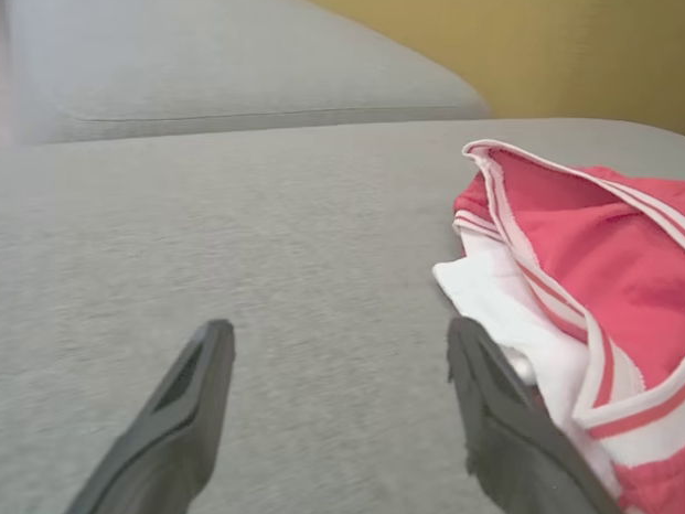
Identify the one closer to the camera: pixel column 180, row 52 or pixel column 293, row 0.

pixel column 180, row 52

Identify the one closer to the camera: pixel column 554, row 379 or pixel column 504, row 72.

pixel column 554, row 379

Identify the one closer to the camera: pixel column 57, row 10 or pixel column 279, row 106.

pixel column 279, row 106

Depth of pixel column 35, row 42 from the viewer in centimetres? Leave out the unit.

69.7

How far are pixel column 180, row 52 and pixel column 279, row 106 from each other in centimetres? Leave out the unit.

14.3

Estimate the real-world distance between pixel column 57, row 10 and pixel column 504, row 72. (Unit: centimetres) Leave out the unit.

64.0

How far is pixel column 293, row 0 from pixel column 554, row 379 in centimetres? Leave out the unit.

106.9

